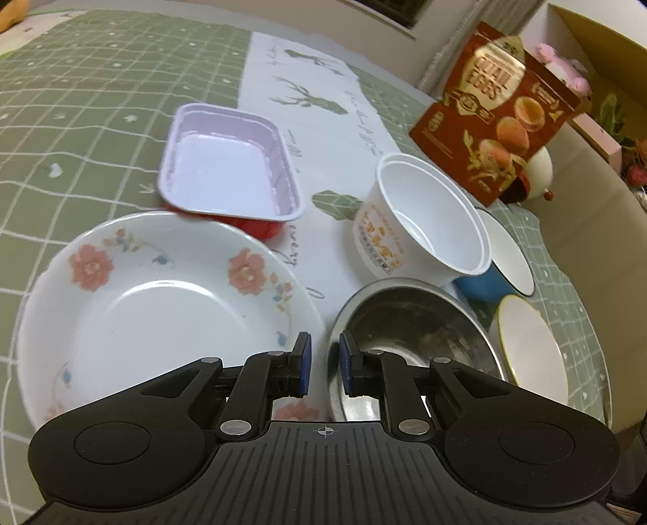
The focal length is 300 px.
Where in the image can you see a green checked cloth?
(81,101)

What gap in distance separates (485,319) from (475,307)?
22 millimetres

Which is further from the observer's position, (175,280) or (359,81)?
(359,81)

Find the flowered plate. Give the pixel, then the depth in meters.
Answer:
(154,311), 0.174 meters

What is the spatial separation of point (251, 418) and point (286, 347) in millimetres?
132

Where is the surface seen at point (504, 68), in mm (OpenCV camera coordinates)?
(382, -423, 454)

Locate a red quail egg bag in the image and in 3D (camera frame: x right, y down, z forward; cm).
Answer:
(497, 113), at (36.2, -32.2, 50.1)

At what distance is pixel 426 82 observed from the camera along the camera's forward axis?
1.731 metres

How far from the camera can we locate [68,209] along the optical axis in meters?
0.174

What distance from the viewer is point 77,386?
119 millimetres

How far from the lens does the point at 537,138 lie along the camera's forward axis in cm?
49.0

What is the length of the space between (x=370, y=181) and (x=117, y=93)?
365 mm

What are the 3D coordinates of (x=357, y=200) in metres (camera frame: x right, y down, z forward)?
(0.039, -0.080, 0.356)

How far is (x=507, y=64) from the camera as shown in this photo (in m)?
0.448

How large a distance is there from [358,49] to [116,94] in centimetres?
194.9

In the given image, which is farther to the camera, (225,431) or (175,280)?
(175,280)

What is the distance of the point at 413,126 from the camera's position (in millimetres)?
640

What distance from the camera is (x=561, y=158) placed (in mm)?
683

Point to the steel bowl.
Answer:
(409,335)

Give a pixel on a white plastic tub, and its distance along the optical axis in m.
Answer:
(425, 218), 0.349 m

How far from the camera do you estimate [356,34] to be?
1.585 metres

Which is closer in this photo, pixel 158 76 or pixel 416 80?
pixel 158 76
